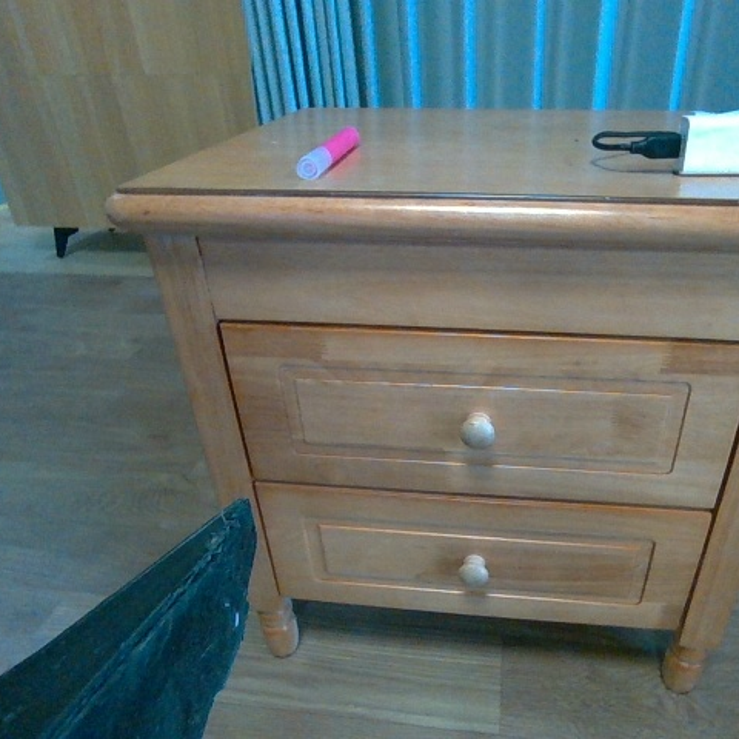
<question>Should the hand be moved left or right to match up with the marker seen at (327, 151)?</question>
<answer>Left for the marker seen at (327, 151).</answer>
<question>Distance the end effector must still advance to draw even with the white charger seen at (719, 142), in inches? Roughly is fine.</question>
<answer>14 inches or so.</answer>
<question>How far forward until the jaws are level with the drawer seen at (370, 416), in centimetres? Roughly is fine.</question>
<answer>Something like 31 centimetres.</answer>
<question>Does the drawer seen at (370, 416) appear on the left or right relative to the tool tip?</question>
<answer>Easy: left.</answer>
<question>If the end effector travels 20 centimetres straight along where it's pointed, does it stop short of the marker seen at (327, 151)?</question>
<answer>Yes</answer>
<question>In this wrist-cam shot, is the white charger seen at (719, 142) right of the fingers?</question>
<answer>Yes</answer>
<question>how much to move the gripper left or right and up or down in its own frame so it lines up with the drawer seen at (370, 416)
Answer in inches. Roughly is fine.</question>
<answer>Shift 3 inches left and 7 inches down.</answer>
